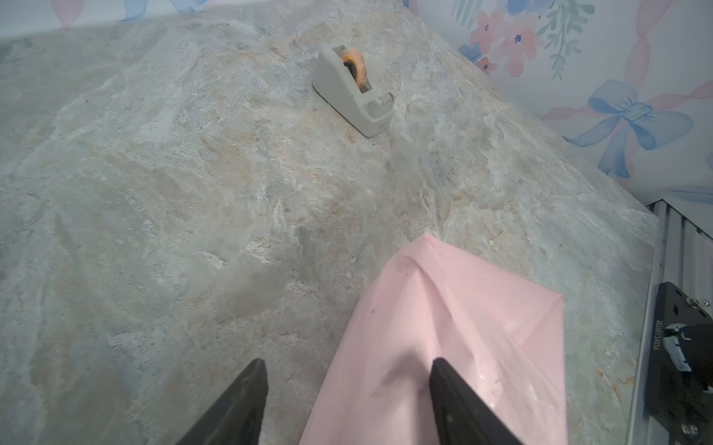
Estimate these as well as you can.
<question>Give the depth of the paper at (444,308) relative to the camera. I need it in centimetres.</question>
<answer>The camera is 10.8 centimetres from the paper at (444,308).</answer>
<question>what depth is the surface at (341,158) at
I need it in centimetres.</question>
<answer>Roughly 31.3 centimetres from the viewpoint.</answer>
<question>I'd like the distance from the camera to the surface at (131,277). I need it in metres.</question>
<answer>It's roughly 0.200 metres from the lens.</answer>
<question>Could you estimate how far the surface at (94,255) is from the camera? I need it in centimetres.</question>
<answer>It's about 20.0 centimetres away.</answer>
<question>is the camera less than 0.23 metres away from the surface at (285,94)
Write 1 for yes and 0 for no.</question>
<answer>0</answer>
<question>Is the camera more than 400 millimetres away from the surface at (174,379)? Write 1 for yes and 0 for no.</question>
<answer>0</answer>
